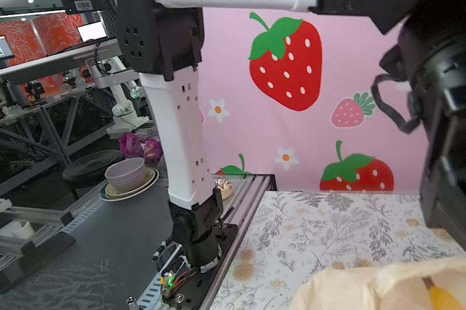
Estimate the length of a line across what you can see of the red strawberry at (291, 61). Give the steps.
Physical size ≈ 15.6 cm
Opposite edges: (250, 61), (321, 62)
Size in the image = √((321 − 250)² + (62 − 61)²) = 71 px
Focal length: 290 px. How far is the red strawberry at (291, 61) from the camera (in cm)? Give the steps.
Distance from the camera = focal length × physical size ÷ size in the image = 290 × 15.6 ÷ 71 = 63.7 cm
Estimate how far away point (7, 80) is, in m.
0.790
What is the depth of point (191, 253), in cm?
50.5
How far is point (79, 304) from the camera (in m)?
0.524
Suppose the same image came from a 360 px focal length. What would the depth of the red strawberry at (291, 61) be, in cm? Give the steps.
Distance from the camera = focal length × physical size ÷ size in the image = 360 × 15.6 ÷ 71 = 79.1 cm
